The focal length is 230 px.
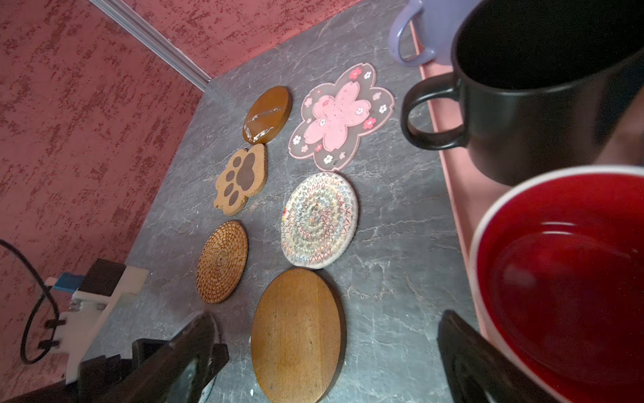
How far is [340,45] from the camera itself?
0.370 metres

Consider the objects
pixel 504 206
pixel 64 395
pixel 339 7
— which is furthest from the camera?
pixel 339 7

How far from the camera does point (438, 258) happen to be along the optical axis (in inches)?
7.46

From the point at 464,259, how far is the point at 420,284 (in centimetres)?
3.7

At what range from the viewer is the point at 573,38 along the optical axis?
0.131 metres

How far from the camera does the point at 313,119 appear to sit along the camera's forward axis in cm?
33.6

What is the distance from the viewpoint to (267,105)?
409mm

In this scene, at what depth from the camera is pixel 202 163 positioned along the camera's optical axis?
503 millimetres

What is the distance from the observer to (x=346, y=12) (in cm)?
39.5

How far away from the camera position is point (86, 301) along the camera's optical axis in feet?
0.679

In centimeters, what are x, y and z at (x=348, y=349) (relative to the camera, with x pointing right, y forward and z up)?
(2.3, 20.6, -11.8)

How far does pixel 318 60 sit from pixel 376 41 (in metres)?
0.107

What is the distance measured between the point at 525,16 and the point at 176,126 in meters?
0.767

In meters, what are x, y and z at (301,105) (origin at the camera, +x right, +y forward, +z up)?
(-0.034, 0.373, 0.144)

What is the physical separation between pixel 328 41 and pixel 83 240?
651 mm

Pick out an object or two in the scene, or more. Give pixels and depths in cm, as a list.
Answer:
- rattan mat (222, 260): 33.6 cm
- black mug (535, 98): 10.2 cm
- red-lined mug (571, 279): 13.6 cm
- tray (453, 192): 18.7 cm
- brown disc (297, 337): 22.4 cm

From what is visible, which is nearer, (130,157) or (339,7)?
(339,7)
